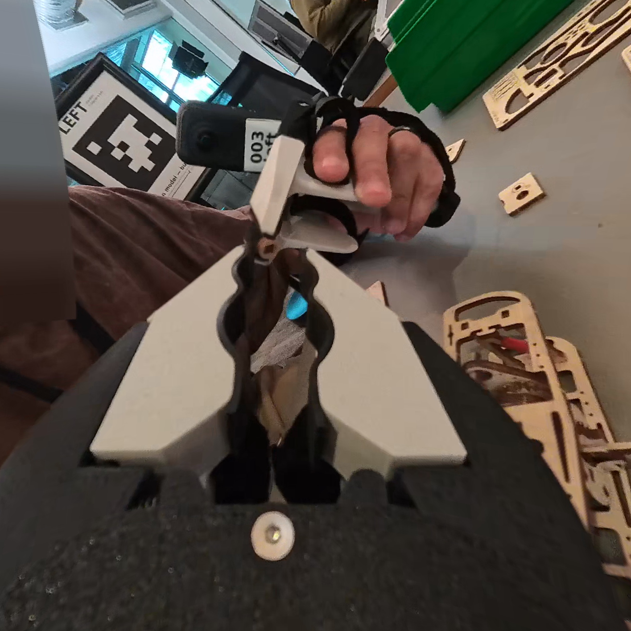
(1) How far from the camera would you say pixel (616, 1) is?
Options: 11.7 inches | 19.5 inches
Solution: 11.7 inches
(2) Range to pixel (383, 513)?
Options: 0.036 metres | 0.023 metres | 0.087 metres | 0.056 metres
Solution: 0.056 metres
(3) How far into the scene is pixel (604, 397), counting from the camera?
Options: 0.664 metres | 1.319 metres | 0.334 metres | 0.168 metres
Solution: 0.168 metres
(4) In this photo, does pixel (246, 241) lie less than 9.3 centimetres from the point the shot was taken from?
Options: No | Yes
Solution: No
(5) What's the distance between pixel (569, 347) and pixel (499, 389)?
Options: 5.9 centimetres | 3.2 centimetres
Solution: 5.9 centimetres
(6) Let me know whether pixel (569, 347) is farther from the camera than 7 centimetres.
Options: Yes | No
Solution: Yes
